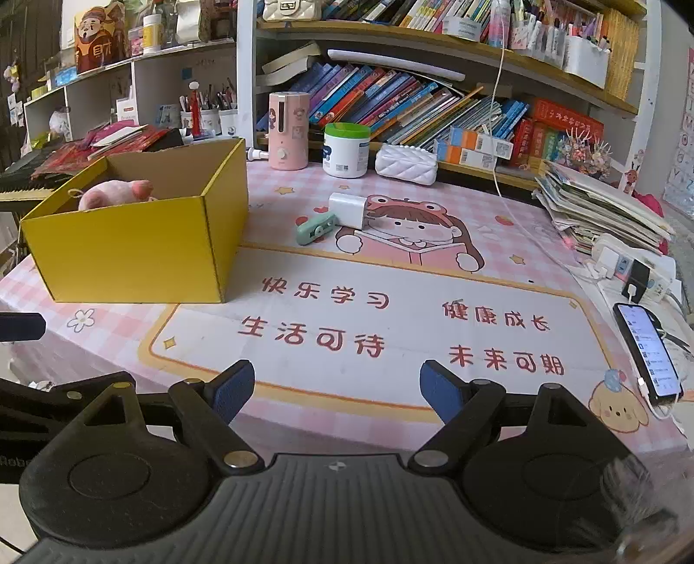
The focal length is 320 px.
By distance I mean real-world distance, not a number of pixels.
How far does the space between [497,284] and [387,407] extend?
0.797ft

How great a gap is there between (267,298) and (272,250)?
3.65 inches

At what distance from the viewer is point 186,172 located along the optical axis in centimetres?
43.3

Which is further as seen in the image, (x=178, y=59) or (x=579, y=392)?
(x=178, y=59)

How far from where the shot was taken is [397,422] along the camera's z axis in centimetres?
23.7

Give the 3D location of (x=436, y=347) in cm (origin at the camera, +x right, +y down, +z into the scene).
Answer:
(9.7, 5.8, 30.0)

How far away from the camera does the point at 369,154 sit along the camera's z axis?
689mm

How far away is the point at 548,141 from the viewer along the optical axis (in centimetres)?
66.8

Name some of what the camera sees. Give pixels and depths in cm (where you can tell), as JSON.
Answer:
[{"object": "power strip", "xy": [657, 284]}, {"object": "lit phone", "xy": [648, 354]}, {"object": "pink dispenser", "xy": [288, 129], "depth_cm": 59.7}, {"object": "white quilted case", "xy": [405, 163], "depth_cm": 60.7}, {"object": "gadget", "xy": [316, 228], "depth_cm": 42.3}, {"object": "charger", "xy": [349, 209], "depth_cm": 45.0}]

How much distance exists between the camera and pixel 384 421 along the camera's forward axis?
238 millimetres

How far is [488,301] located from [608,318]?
8.41 inches

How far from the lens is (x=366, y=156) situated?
619 millimetres

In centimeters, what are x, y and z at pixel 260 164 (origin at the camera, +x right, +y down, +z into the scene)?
(-17.0, -27.9, 68.3)

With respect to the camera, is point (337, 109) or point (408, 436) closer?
point (408, 436)

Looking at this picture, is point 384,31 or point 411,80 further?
point 411,80

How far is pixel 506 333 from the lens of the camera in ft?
1.05

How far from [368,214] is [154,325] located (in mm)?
357

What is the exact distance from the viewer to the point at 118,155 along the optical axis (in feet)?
1.30
